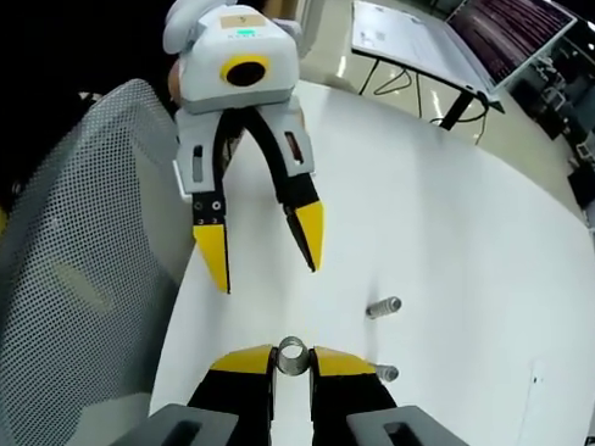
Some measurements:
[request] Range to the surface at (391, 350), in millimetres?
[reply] 254 millimetres
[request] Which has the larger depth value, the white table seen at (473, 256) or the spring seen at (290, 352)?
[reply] The white table
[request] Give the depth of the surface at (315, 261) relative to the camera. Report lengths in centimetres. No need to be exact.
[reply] 18 centimetres
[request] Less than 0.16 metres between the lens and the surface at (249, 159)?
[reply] No
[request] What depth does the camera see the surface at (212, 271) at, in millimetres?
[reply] 163 millimetres
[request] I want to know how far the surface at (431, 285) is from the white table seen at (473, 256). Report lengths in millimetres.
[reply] 108 millimetres
